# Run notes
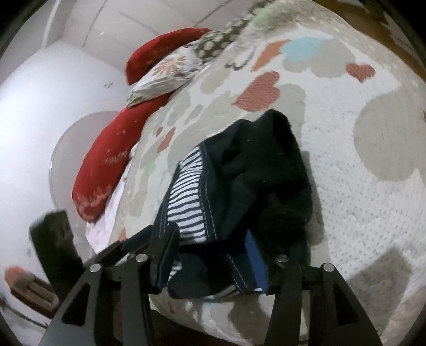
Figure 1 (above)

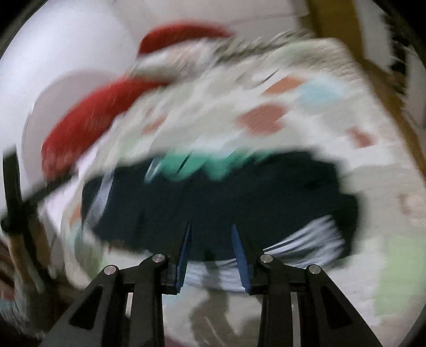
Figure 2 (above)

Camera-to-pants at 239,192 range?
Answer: 16.9 cm
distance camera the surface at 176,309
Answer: 13.1 cm
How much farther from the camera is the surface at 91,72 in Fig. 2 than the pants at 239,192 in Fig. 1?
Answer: 102.3 cm
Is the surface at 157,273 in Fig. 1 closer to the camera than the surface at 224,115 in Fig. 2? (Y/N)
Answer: Y
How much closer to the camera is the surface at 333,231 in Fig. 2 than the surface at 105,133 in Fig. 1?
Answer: 62.0 cm
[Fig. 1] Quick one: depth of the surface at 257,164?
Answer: 10.8 cm
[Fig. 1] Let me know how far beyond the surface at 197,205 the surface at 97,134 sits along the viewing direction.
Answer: 133.5 cm
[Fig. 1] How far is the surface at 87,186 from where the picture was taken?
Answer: 73.3 cm
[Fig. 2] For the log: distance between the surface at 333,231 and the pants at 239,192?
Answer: 10.3 cm
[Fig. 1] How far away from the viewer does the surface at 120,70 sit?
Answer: 175.1 cm
